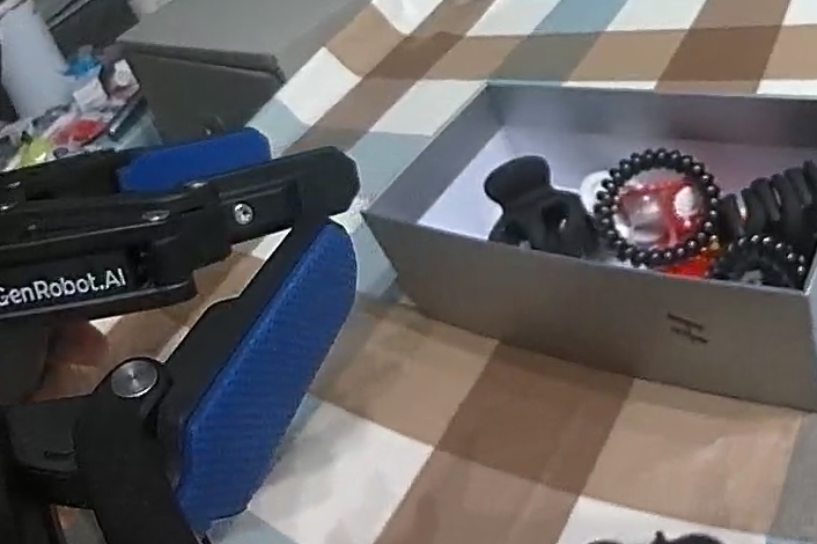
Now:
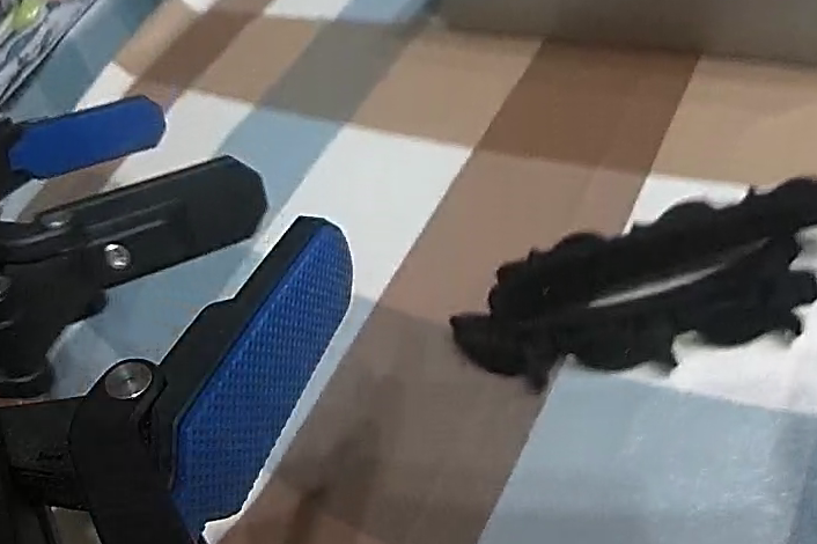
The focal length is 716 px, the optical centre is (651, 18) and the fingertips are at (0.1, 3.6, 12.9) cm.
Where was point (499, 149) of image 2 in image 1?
[455, 451]
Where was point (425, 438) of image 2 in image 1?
out of view
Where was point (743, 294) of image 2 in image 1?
out of view
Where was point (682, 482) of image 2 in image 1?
out of view
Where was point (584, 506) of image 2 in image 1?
out of view
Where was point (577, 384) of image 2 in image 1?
out of view
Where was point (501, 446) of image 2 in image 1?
out of view
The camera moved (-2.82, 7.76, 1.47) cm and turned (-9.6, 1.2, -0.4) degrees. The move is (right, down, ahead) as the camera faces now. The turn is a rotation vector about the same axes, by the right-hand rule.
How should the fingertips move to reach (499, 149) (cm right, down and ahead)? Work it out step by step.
In image 1: (455, 451)
Lens distortion: too large to triangulate
Estimated depth ≈ 22.9 cm
Right of the camera ≈ -5.0 cm
Down from the camera ≈ 4.3 cm
Offset = (right, down, depth) - fingertips = (-5.0, 4.3, 22.9) - (0.1, 3.6, 12.9) = (-5.1, 0.7, 10.0) cm
Between the fingers? no
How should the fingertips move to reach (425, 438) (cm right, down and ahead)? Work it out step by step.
In image 1: out of view, so can't triangulate
Estimated depth ≈ 14.9 cm
Right of the camera ≈ -5.6 cm
Down from the camera ≈ 10.4 cm
Offset = (right, down, depth) - fingertips = (-5.6, 10.4, 14.9) - (0.1, 3.6, 12.9) = (-5.7, 6.8, 2.0) cm
Between the fingers? no
